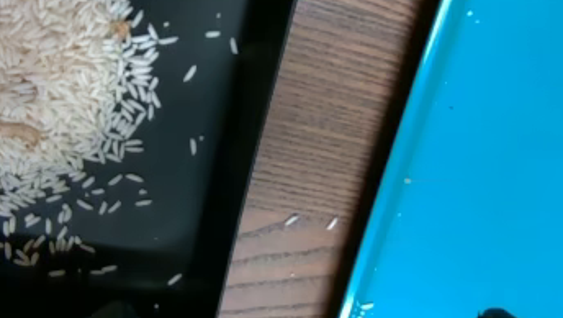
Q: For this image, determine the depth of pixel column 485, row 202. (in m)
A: Estimated at 0.239 metres.
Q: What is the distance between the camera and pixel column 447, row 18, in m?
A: Pixel column 447, row 18 sits about 0.203 metres away.
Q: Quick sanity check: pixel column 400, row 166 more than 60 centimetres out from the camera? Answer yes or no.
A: No
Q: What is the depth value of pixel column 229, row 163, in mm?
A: About 205 millimetres from the camera.
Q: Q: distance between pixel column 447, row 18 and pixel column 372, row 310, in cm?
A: About 13.8 centimetres, straight-line.
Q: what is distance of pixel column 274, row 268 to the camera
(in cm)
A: It's about 24.1 centimetres away.
